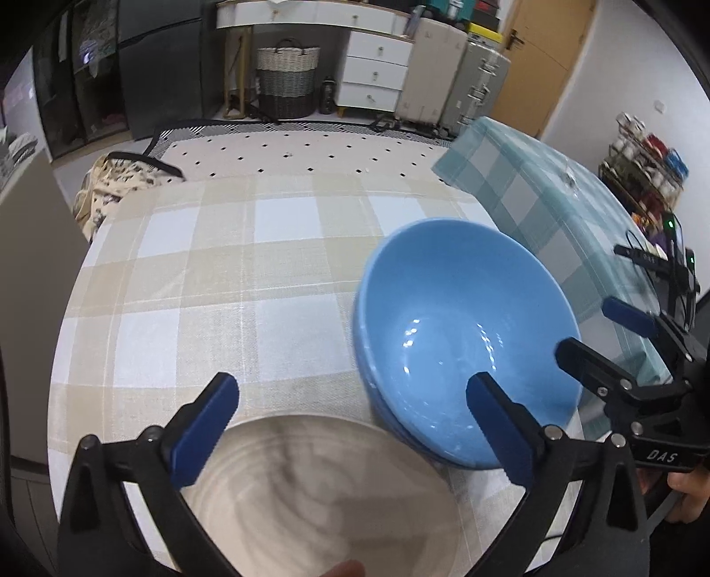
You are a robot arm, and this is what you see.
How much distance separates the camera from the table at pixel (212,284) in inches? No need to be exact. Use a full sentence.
Relative to the camera, the table at pixel (212,284) sits at a depth of 10 inches.
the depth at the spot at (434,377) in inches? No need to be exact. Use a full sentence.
Seen from the camera, the spot at (434,377) lies at a depth of 8 inches.
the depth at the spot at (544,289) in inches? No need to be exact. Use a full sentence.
Relative to the camera, the spot at (544,289) sits at a depth of 7 inches.
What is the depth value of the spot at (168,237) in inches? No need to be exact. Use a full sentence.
The depth of the spot at (168,237) is 10 inches.
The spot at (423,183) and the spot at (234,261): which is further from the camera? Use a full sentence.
Out of the spot at (423,183) and the spot at (234,261), the one further from the camera is the spot at (423,183).
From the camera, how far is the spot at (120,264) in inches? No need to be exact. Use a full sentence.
The spot at (120,264) has a depth from the camera of 9 inches.
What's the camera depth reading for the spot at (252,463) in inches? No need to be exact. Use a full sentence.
The spot at (252,463) has a depth from the camera of 6 inches.
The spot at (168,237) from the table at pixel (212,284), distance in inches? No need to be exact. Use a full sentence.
The distance separating the spot at (168,237) and the table at pixel (212,284) is roughly 4 inches.
